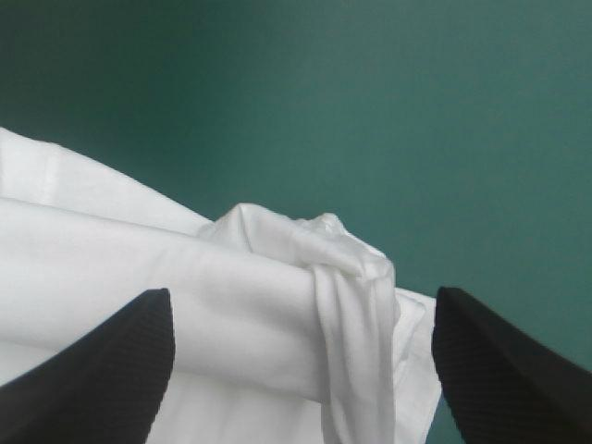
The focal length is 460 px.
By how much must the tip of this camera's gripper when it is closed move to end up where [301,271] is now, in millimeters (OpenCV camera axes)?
(1, -2, 68)

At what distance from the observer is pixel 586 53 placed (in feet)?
0.737

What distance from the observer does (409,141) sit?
0.224 meters

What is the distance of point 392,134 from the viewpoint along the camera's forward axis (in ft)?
0.735

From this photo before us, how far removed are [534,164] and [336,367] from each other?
0.135 meters

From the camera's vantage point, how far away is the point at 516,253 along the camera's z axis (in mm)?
219

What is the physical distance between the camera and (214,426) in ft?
0.691

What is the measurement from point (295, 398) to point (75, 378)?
0.149 metres

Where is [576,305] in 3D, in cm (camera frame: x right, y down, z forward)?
(13.2, 5.0, 21.7)

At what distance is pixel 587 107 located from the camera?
223 millimetres

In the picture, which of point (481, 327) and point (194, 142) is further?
point (194, 142)

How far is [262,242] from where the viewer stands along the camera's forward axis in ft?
0.668

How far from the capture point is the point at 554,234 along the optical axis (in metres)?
0.219

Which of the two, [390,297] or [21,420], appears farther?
[390,297]

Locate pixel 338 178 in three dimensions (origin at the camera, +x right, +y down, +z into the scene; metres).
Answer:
(0.021, -0.011, 0.223)

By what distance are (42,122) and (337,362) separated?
7.05 inches

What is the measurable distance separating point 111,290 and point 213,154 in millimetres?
78

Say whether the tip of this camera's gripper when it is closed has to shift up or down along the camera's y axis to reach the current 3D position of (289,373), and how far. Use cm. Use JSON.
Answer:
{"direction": "down", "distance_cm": 4.1}

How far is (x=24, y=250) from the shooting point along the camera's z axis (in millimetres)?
188

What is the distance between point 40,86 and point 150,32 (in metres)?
0.060

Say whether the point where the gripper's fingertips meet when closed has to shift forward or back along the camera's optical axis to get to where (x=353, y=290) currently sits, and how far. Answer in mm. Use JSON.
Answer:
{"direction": "forward", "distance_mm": 62}

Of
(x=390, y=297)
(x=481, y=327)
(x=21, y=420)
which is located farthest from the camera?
(x=390, y=297)

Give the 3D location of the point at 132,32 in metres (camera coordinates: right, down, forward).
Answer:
(-0.081, -0.084, 0.230)

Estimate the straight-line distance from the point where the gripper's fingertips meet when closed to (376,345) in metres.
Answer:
0.073

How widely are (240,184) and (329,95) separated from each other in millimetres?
62

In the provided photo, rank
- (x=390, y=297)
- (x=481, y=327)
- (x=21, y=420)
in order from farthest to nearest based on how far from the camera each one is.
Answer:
1. (x=390, y=297)
2. (x=481, y=327)
3. (x=21, y=420)
